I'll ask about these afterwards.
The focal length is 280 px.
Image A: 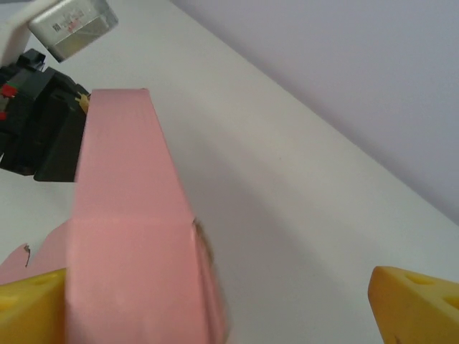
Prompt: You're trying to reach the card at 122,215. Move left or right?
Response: Left

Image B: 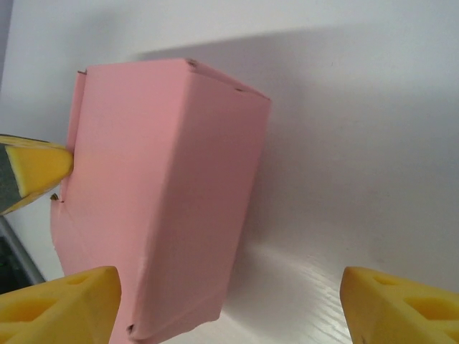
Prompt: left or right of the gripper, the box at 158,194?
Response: Left

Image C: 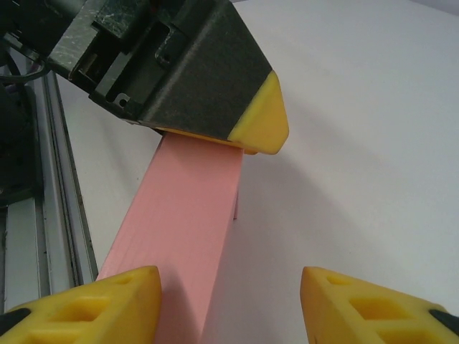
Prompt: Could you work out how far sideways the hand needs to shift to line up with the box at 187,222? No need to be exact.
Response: Left: 19mm

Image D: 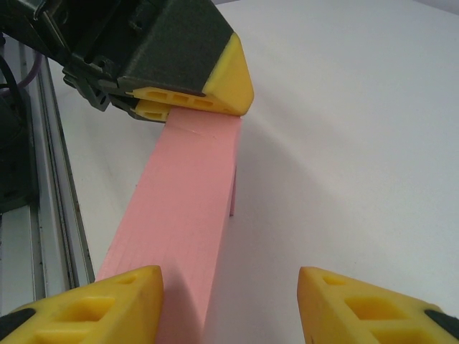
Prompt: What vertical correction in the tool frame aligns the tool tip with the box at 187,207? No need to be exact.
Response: Up: 8mm

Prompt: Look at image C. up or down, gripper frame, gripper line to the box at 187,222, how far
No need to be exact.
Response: Up: 6mm

